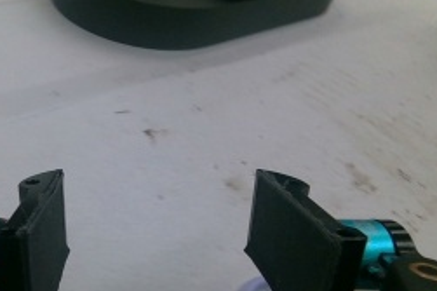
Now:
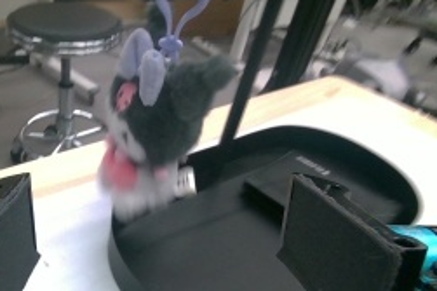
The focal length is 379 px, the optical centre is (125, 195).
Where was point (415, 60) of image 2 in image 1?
out of view
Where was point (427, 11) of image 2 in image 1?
out of view
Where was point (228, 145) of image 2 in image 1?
out of view
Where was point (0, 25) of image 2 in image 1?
out of view
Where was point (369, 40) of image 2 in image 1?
out of view
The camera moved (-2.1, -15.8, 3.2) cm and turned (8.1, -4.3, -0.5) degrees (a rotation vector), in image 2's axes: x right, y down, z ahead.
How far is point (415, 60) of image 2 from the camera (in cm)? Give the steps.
In image 1: out of view, so can't triangulate
Depth ≈ 272.5 cm
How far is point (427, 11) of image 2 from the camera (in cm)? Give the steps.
In image 1: out of view, so can't triangulate
Depth ≈ 331.9 cm
